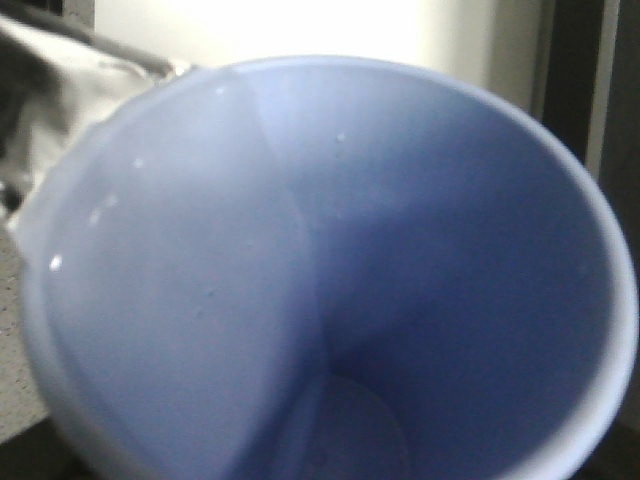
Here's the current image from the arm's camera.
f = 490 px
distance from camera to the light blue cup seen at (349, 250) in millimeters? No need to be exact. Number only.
130
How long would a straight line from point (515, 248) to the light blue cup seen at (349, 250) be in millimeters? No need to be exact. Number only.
49
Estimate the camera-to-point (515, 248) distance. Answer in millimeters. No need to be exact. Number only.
91
